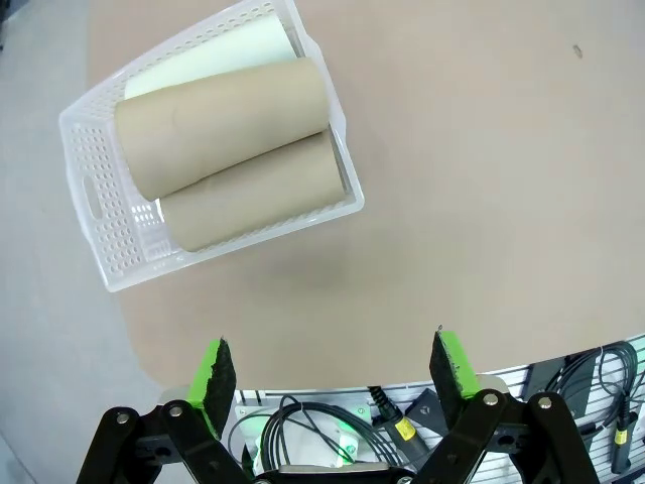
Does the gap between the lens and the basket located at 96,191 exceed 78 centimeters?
no
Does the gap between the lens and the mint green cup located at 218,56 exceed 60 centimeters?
no
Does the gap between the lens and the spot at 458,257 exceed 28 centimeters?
yes
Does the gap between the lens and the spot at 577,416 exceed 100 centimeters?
no
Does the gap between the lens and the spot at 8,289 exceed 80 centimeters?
yes
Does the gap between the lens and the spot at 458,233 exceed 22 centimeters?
yes
